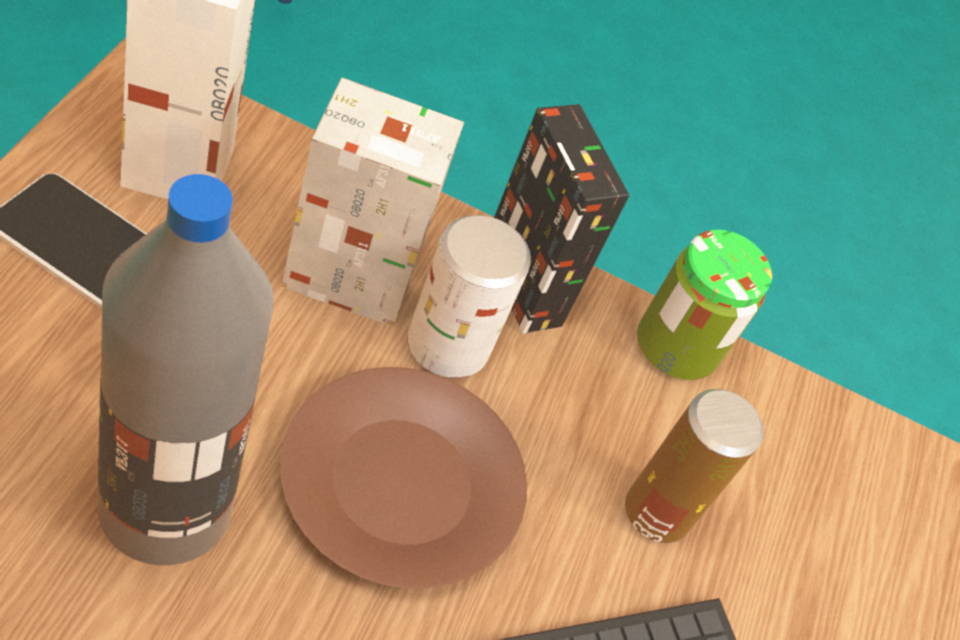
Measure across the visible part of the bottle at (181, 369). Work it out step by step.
True span ≈ 8.4 cm
Opposite edges: (101, 367), (260, 371)
Span in pixels = √((260 − 101)² + (371 − 367)²) = 159 px
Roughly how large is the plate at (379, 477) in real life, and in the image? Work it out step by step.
True span ≈ 17.5 cm
Opposite edges: (281, 477), (525, 477)
Span in pixels = 525 − 281 = 244 px
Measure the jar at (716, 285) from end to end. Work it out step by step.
True span ≈ 12.5 cm
Opposite edges: (664, 372), (745, 238)
Span in pixels = √((745 − 664)² + (372 − 238)²) = 157 px
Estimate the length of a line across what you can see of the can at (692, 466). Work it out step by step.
True span ≈ 5.1 cm
Opposite edges: (663, 442), (721, 490)
Span in pixels = √((721 − 663)² + (490 − 442)²) = 75 px
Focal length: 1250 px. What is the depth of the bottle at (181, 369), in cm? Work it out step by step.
Distance = focal length × true span / span in pixels = 1250 × 8.4 / 159 = 66.0 cm
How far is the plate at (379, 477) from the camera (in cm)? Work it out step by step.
Distance = focal length × true span / span in pixels = 1250 × 17.5 / 244 = 89.7 cm
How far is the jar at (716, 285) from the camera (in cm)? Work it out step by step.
Distance = focal length × true span / span in pixels = 1250 × 12.5 / 157 = 99.5 cm
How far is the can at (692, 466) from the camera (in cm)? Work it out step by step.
Distance = focal length × true span / span in pixels = 1250 × 5.1 / 75 = 85.0 cm
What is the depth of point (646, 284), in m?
2.160
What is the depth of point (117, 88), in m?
1.047
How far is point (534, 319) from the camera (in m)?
0.987
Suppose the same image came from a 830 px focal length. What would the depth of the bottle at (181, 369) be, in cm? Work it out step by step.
Distance = focal length × true span / span in pixels = 830 × 8.4 / 159 = 43.8 cm
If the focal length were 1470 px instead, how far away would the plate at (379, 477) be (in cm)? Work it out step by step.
Distance = focal length × true span / span in pixels = 1470 × 17.5 / 244 = 105.4 cm
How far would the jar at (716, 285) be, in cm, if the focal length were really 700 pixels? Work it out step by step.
Distance = focal length × true span / span in pixels = 700 × 12.5 / 157 = 55.7 cm
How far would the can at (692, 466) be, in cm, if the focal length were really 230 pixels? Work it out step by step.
Distance = focal length × true span / span in pixels = 230 × 5.1 / 75 = 15.6 cm
